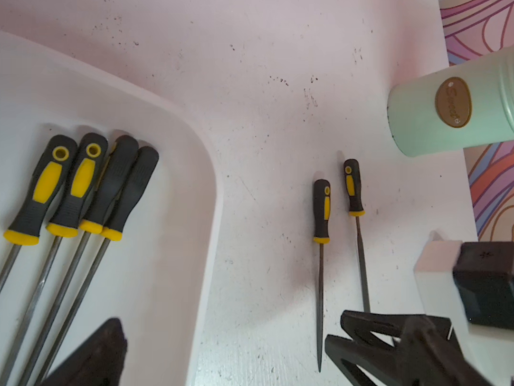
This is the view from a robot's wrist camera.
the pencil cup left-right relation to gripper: Right.
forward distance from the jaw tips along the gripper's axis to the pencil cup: 0.30 metres.
